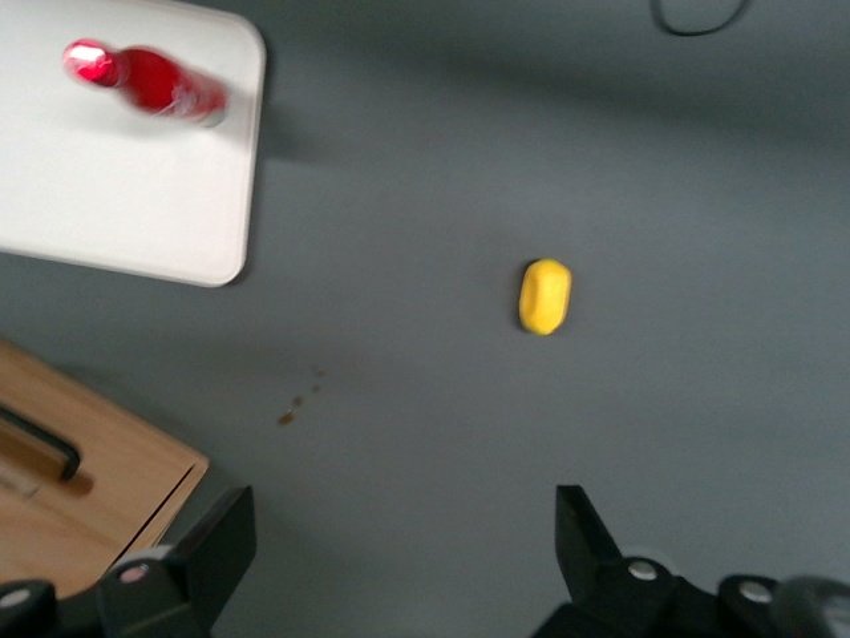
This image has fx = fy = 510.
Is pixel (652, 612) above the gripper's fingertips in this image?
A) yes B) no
B) no
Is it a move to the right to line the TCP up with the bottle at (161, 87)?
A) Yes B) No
B) No
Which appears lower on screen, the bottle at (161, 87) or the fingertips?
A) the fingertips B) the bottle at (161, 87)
A) the fingertips
